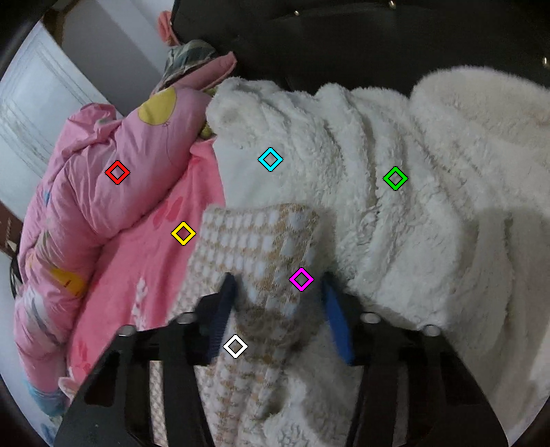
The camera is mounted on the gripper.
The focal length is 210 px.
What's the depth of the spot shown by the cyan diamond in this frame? 6.0 inches
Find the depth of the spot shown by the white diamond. 3.9 inches
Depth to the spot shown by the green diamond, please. 4.0 inches
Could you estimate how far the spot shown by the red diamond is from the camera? 11.3 inches
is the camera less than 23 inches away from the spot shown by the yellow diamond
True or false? true
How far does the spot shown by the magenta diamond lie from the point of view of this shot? 4.0 inches
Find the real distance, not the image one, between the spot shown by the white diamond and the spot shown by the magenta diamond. 2.1 inches
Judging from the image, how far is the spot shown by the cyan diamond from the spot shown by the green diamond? 3.6 inches
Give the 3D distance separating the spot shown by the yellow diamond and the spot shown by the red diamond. 8.3 inches
